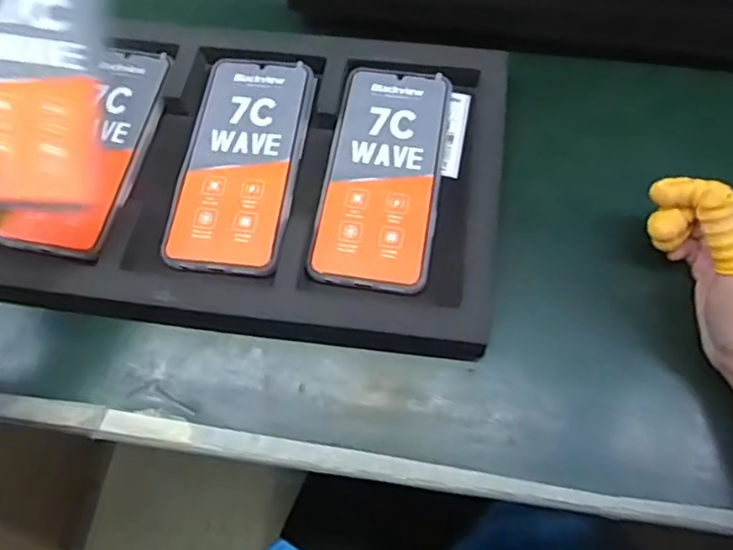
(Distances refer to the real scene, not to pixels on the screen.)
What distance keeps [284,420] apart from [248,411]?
2.3 centimetres

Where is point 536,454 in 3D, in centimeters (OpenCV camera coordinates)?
(10.0, 10.2, 38.2)

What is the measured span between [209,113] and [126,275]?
13.1 cm

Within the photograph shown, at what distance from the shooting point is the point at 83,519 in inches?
42.43

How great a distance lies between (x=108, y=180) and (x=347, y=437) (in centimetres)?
23.5

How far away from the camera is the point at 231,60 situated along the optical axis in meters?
0.459

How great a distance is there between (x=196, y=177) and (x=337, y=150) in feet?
0.327

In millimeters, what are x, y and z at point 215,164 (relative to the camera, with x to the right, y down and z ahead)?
(-107, -80, 435)

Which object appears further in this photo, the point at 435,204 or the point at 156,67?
the point at 156,67

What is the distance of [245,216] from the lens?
0.419 metres

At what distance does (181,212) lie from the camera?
0.423 meters

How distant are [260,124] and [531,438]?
0.903 feet

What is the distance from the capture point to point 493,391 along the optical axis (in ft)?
1.298

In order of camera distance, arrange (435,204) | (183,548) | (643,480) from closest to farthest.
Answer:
(643,480) < (435,204) < (183,548)

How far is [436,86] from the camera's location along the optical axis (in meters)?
0.440

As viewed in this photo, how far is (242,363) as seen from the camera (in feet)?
1.343

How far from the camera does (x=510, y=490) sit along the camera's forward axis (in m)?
0.380

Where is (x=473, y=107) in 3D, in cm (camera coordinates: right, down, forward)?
(8.0, -12.6, 44.6)

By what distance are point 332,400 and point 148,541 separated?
773mm

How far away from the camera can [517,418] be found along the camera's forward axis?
15.36 inches

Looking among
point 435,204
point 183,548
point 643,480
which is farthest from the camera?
point 183,548

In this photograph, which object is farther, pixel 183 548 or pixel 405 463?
pixel 183 548
